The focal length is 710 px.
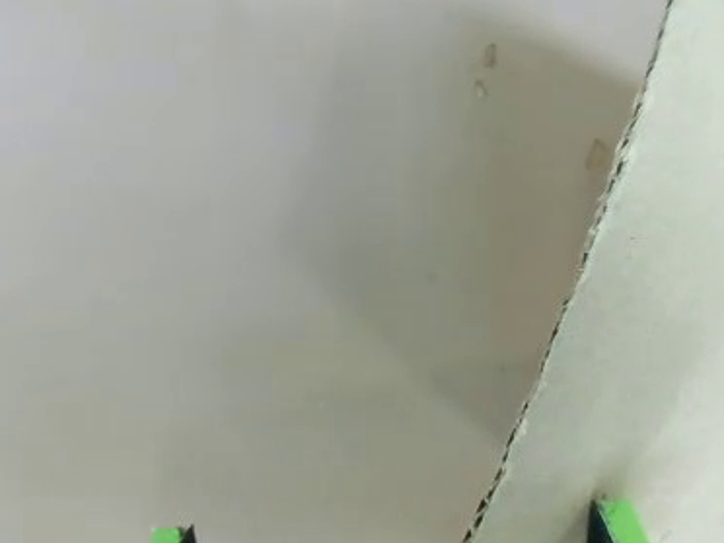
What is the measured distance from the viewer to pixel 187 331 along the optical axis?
0.295 m

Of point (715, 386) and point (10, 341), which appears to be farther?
point (10, 341)

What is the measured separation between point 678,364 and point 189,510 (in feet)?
0.801

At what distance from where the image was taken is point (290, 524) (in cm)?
31.0

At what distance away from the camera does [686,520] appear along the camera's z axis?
0.548 ft

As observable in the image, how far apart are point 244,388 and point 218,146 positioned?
103 millimetres

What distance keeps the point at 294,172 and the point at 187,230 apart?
0.051 metres

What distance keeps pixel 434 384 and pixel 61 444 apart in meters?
0.177

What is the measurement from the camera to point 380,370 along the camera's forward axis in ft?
0.969

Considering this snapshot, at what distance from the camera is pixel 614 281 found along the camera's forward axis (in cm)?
12.0

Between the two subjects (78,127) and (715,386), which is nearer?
(715,386)

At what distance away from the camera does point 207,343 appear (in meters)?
0.296

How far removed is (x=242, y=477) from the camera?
0.306 meters

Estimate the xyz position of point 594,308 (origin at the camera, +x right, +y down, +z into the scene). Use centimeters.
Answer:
(4.1, 0.6, 11.9)

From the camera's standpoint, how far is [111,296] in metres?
0.293

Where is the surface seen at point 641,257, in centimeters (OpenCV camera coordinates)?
(5.1, -0.3, 12.2)

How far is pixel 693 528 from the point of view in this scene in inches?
6.74

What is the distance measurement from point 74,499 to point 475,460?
0.193m

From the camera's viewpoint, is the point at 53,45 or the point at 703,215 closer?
the point at 703,215

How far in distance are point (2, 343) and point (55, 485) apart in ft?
0.245

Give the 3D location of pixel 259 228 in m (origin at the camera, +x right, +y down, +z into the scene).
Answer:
(-0.042, -0.018, 0.286)
